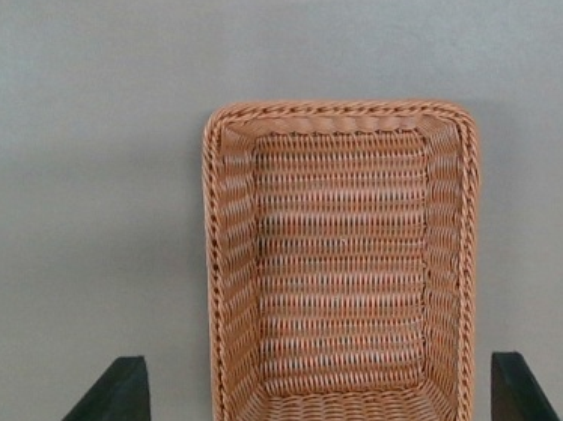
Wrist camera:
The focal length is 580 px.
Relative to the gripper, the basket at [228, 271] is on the left.
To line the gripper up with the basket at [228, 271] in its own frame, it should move 10.6 centimetres left and 9.2 centimetres down.
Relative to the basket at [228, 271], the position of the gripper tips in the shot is lower.
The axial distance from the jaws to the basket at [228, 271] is 36.3 centimetres.
